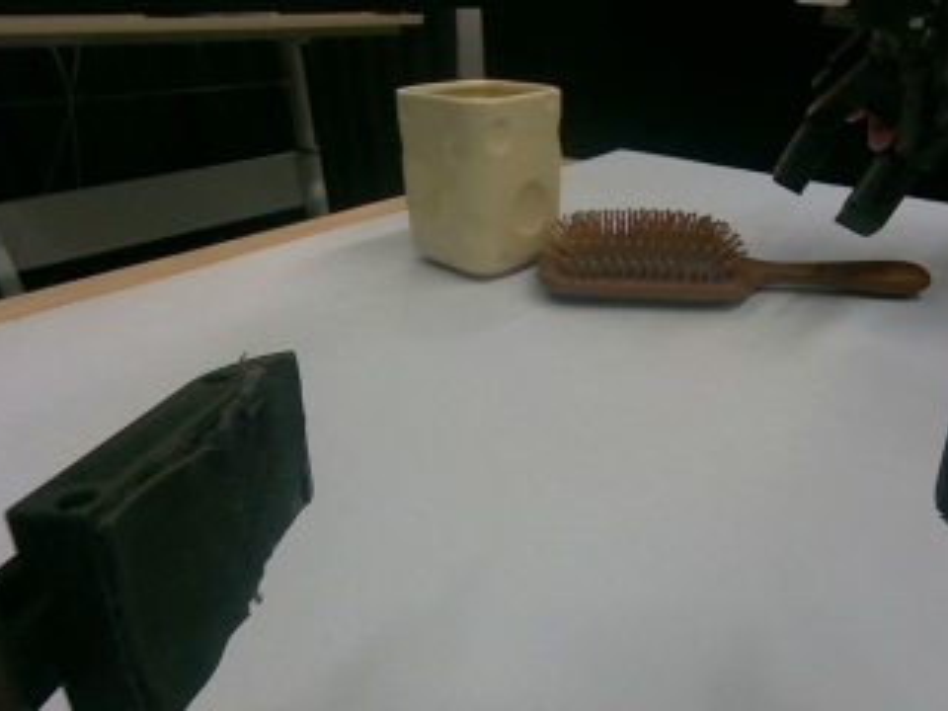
Q: How about the cup seen at (475,176), does it exceed 20 cm across?
A: No
Q: The cup seen at (475,176) is how far from the camera (cm)?
A: Somewhere near 37.5 cm.
Q: How much is the distance from the cup seen at (475,176) to the brush seen at (706,265) (cm)?
A: Straight line: 14.3 cm.
